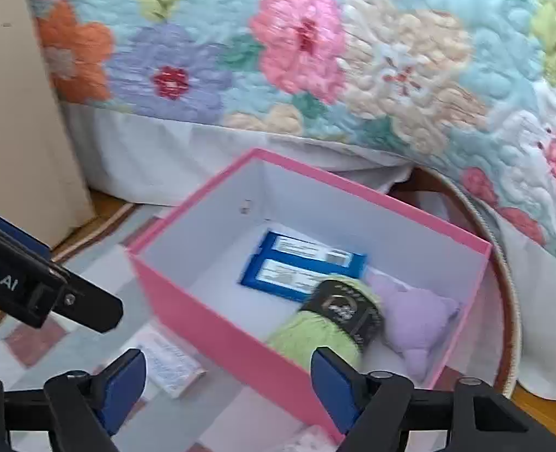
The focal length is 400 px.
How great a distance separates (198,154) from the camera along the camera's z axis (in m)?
0.525

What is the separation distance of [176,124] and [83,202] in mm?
178

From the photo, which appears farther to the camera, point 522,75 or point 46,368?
point 46,368

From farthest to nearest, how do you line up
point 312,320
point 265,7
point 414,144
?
point 265,7 > point 414,144 > point 312,320

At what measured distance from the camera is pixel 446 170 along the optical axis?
0.384 metres

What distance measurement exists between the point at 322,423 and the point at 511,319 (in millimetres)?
212

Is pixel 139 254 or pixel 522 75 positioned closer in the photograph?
pixel 522 75

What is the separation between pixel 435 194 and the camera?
1.456 ft

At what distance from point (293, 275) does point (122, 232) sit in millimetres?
252

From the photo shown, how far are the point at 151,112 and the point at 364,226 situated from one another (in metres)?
0.310

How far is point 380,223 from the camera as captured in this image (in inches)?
16.48

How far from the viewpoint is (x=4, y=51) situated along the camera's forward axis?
1.144 feet

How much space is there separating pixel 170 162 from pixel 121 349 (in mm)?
262

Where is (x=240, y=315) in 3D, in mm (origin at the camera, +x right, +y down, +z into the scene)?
(-40, 96, 424)

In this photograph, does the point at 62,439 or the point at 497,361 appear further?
the point at 497,361

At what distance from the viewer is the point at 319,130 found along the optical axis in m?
0.478

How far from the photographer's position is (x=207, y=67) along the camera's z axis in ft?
1.553

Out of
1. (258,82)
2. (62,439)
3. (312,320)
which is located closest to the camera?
(62,439)

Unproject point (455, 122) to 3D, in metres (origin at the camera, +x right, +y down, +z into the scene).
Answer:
(0.155, -0.091, 0.321)

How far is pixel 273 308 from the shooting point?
0.429 meters

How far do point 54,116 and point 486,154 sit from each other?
48.3 cm

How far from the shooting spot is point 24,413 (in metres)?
0.070

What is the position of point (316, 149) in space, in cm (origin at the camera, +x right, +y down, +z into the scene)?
(4.9, -9.5, 49.7)
